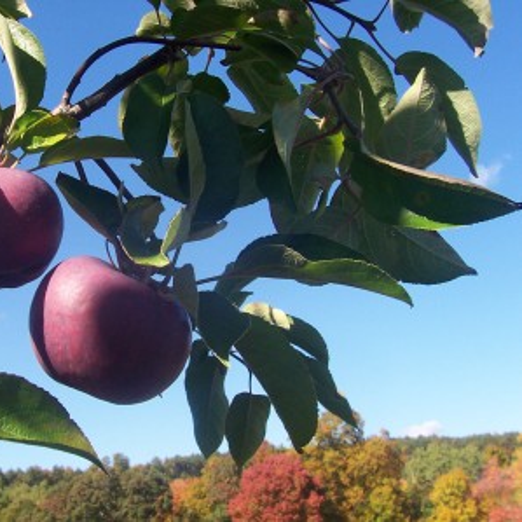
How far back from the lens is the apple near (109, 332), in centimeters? Somewhere near 60.8 cm.
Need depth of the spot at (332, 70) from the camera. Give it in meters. Maybe 0.674 m.
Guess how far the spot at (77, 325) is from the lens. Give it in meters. Estimated at 0.613 m.
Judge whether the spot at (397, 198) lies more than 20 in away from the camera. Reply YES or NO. YES
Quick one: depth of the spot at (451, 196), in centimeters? The spot at (451, 196) sits about 58.3 cm away.
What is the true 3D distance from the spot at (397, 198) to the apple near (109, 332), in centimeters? About 14.9 cm, straight-line.
